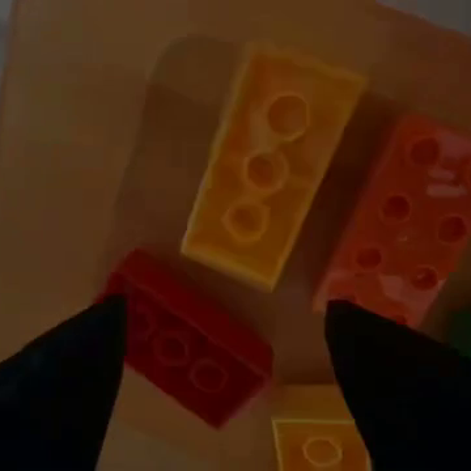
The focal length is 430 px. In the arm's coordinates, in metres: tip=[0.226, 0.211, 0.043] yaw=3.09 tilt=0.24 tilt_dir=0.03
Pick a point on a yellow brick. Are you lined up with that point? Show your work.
Yellow brick: at (272, 164)
Going straight down, the gripper lands at: (244, 269)
Gap right in the picture ≈ 0.005 m
Gap up in the picture ≈ 0.031 m
Picture right, in the arm's axes = (cos(yaw), sin(yaw)) = (cos(3.09), sin(3.09)) = (-0.999, 0.052)
Picture up, in the arm's axes = (-sin(yaw), cos(yaw)) = (-0.052, -0.999)
Move = gap right × picture right + gap up × picture up = 0.005 × (-0.999, 0.052) + 0.031 × (-0.052, -0.999) = (-0.007, -0.031) m
Goal = tip + move = (0.226, 0.211) + (-0.007, -0.031) = (0.219, 0.180) m
Length of the move = √((-0.007)² + (-0.031)²) = 0.032 m
Lined up (within 0.02 m)? 0.032 ≥ 0.02, so no
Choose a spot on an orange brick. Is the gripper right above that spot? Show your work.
Orange brick: at (416, 223)
Going straight down, the gripper lands at: (244, 269)
Gap right in the picture ≈ 0.046 m
Gap up in the picture ≈ 0.017 m
Picture right, in the arm's axes = (cos(yaw), sin(yaw)) = (cos(3.09), sin(3.09)) = (-0.999, 0.052)
Picture up, in the arm's axes = (-sin(yaw), cos(yaw)) = (-0.052, -0.999)
Move = gap right × picture right + gap up × picture up = 0.046 × (-0.999, 0.052) + 0.017 × (-0.052, -0.999) = (-0.047, -0.015) m
Goal = tip + move = (0.226, 0.211) + (-0.047, -0.015) = (0.179, 0.196) m
Length of the move = √((-0.047)² + (-0.015)²) = 0.049 m
Lined up (within 0.02 m)? 0.049 ≥ 0.02, so no
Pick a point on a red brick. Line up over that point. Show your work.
Red brick: at (187, 347)
Going straight down, the gripper lands at: (244, 269)
Gap right in the picture ≈ -0.017 m
Gap up in the picture ≈ -0.030 m
Picture right, in the arm's axes = (cos(yaw), sin(yaw)) = (cos(3.09), sin(3.09)) = (-0.999, 0.052)
Picture up, in the arm's axes = (-sin(yaw), cos(yaw)) = (-0.052, -0.999)
Move = gap right × picture right + gap up × picture up = -0.017 × (-0.999, 0.052) + (-0.030) × (-0.052, -0.999) = (0.019, 0.029) m
Goal = tip + move = (0.226, 0.211) + (0.019, 0.029) = (0.245, 0.240) m
Length of the move = √(0.019² + 0.029²) = 0.035 m
Already lined up (within 0.02 m)? 0.035 ≥ 0.02, so no
